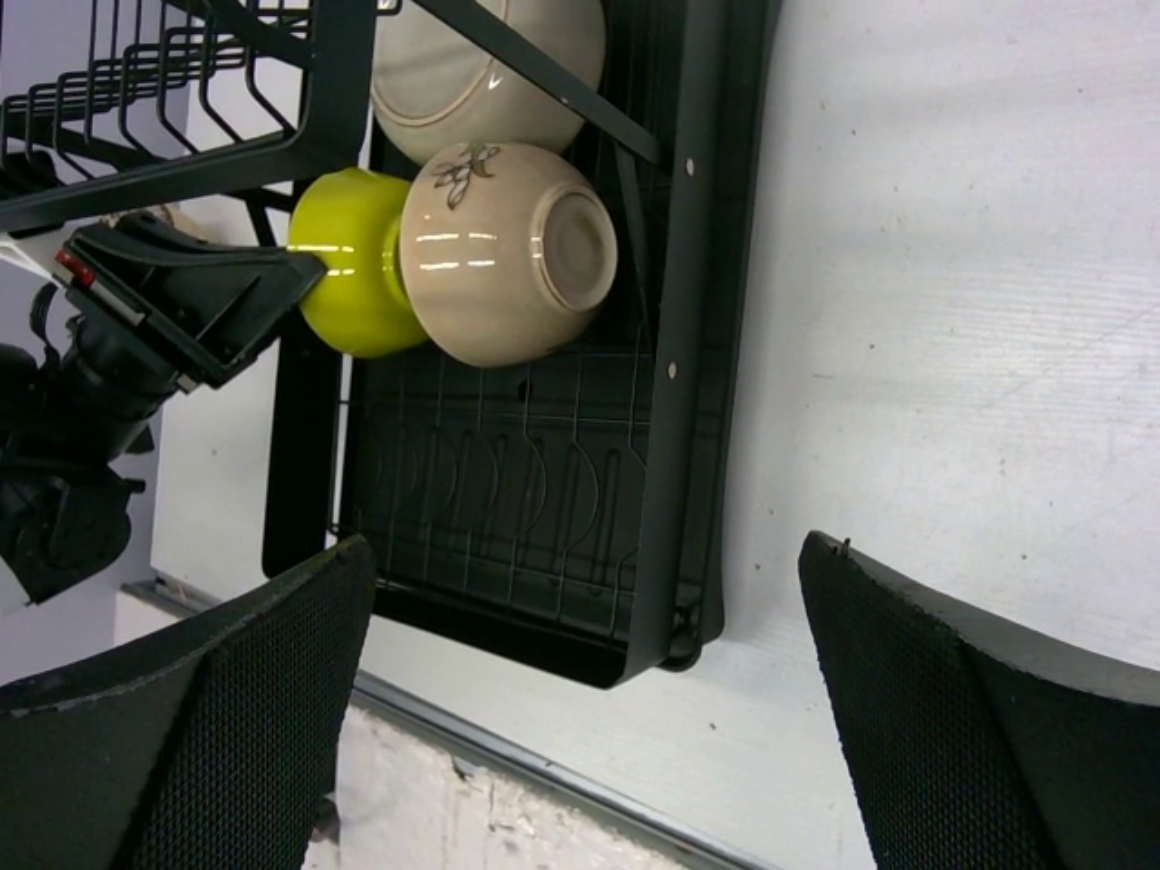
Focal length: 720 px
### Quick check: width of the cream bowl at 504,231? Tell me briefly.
About 10.4 centimetres across.

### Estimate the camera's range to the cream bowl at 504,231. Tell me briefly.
Estimated at 31.4 centimetres.

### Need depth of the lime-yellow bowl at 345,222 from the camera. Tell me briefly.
Somewhere near 37.9 centimetres.

